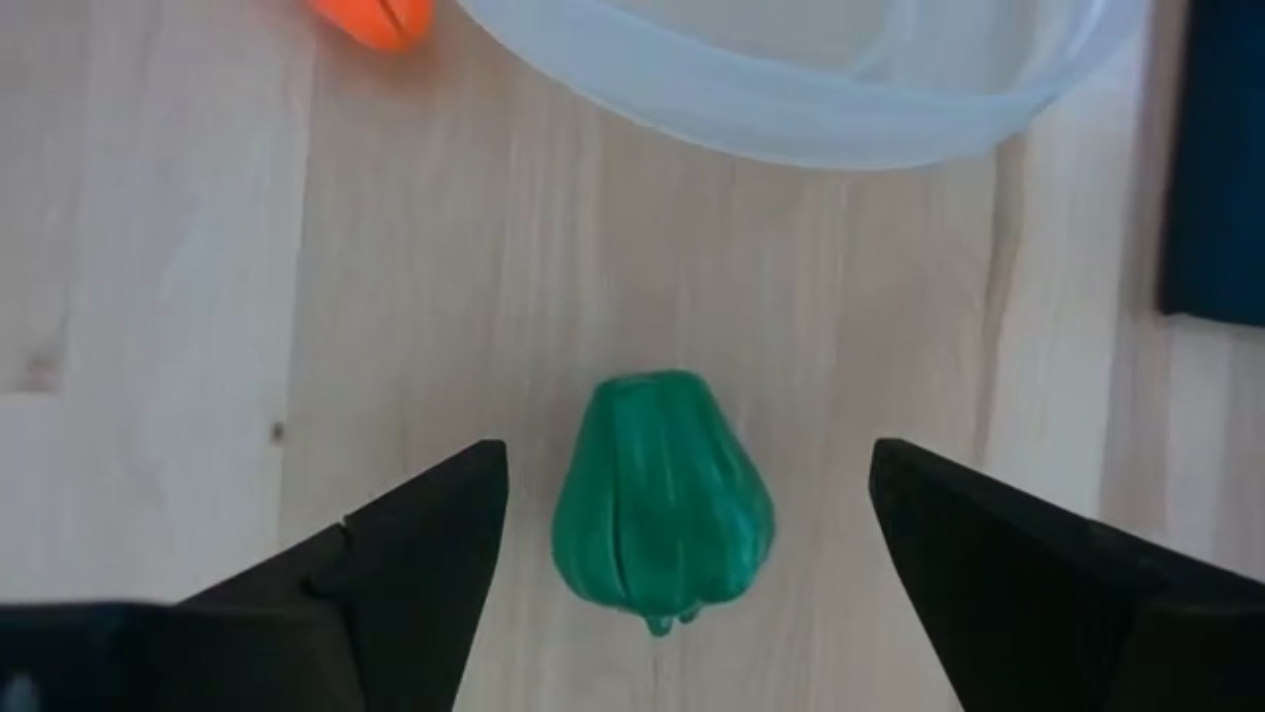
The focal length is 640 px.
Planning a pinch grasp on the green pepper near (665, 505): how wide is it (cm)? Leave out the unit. 4.8
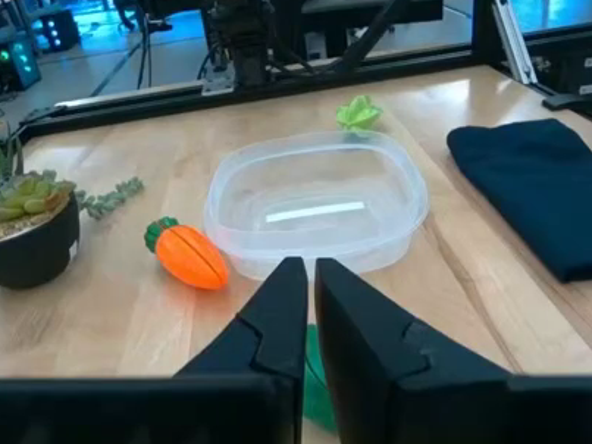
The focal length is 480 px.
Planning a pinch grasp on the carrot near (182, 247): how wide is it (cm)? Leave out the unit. 3.8
